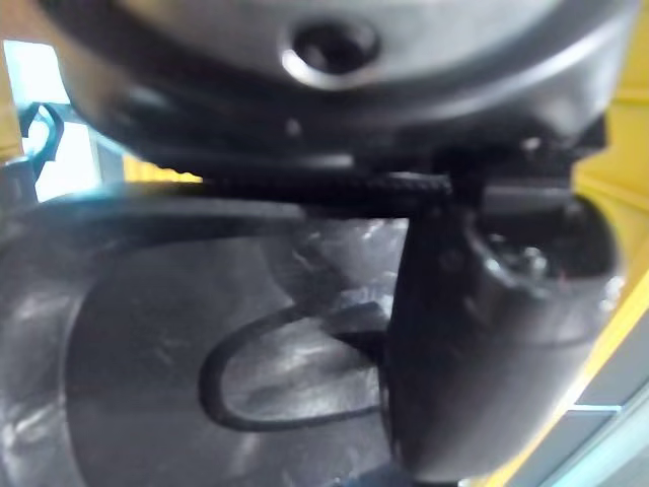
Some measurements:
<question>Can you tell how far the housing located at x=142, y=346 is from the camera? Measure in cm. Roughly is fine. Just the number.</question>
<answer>8</answer>
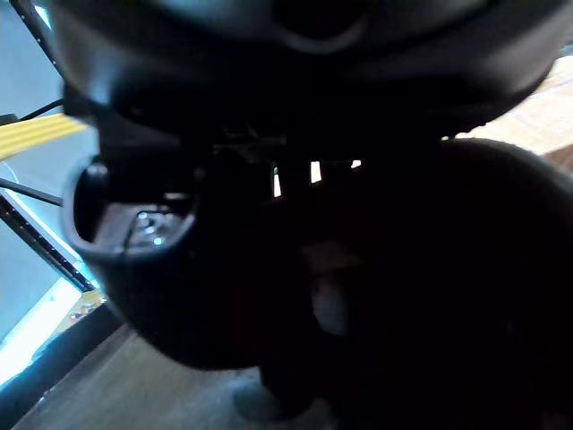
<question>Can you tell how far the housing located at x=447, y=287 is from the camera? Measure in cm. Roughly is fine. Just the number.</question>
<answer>7</answer>
